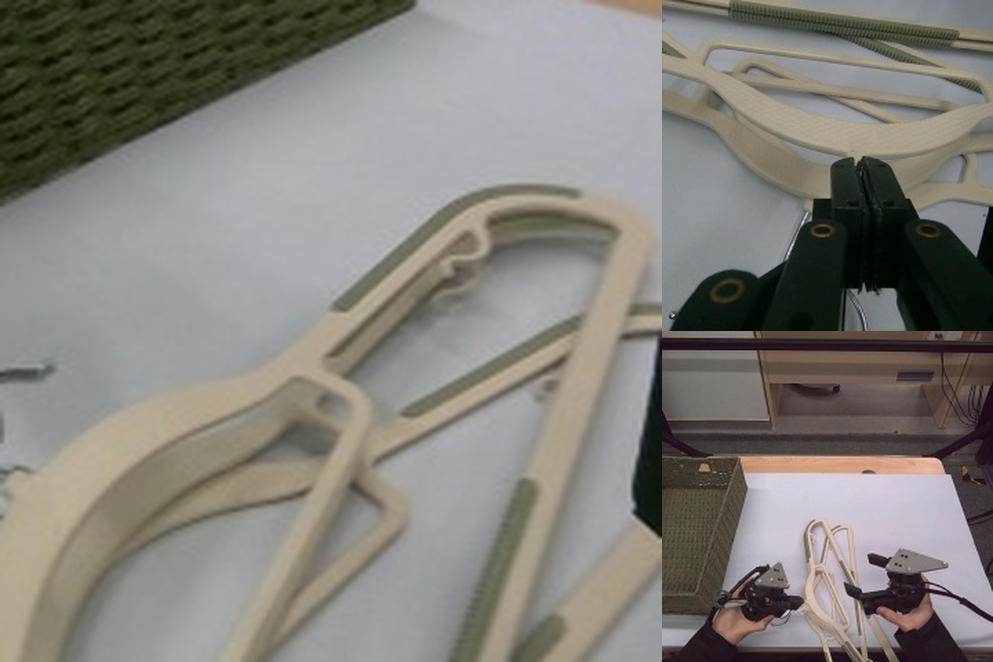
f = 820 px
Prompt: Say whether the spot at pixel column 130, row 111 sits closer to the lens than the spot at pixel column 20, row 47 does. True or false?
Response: false

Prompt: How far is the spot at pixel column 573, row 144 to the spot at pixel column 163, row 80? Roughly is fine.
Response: 20 centimeters

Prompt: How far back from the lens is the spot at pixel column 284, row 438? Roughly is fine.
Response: 27 centimeters

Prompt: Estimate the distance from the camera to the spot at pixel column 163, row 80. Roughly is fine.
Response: 41 centimeters

